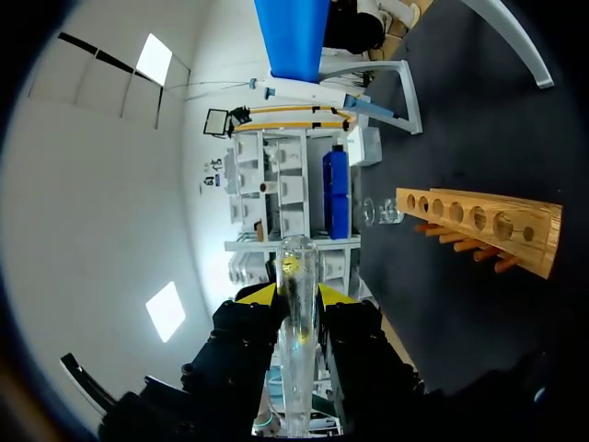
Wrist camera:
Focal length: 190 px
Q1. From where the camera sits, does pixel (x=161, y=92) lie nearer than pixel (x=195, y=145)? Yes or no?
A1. yes

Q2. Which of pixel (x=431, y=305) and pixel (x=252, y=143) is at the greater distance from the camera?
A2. My answer is pixel (x=252, y=143).

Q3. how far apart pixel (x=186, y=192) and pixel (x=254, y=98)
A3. ~1.58 meters

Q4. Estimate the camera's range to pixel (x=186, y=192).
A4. That's 2.40 meters.

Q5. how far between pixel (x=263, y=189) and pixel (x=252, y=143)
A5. Just about 0.50 meters.

